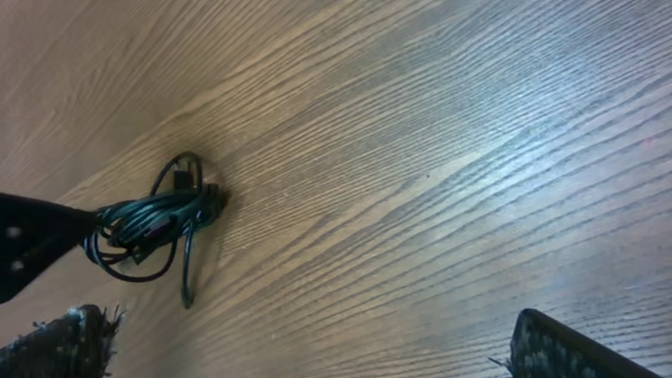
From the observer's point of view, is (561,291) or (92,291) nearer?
(561,291)

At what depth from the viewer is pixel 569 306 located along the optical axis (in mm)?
258

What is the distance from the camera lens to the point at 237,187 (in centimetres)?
38.3

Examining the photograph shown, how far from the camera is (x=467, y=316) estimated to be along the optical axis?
0.286 metres

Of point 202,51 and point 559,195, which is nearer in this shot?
point 559,195

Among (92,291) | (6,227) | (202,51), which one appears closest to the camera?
(6,227)

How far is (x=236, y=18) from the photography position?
15.16 inches

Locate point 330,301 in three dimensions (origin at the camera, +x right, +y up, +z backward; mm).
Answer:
(-5, -92, -336)

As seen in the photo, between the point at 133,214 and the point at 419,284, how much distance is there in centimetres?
23.2

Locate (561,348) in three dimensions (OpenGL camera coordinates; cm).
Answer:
(4.3, -3.0, -8.1)

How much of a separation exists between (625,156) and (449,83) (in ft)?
0.377

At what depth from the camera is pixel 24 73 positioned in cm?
58.1

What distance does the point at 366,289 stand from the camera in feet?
1.054

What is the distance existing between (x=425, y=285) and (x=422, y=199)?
6.2 cm

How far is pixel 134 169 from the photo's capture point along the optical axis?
1.493 feet

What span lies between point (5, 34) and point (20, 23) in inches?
1.93

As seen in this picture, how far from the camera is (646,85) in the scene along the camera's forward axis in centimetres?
24.0

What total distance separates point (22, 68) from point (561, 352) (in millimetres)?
754

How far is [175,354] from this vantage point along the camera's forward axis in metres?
0.421

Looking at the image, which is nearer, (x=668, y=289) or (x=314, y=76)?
(x=668, y=289)

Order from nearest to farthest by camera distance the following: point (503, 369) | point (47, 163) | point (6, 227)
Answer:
point (6, 227) < point (503, 369) < point (47, 163)

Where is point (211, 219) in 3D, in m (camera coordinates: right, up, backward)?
(-0.118, -0.029, -0.383)

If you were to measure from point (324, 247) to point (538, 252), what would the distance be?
15.6 cm
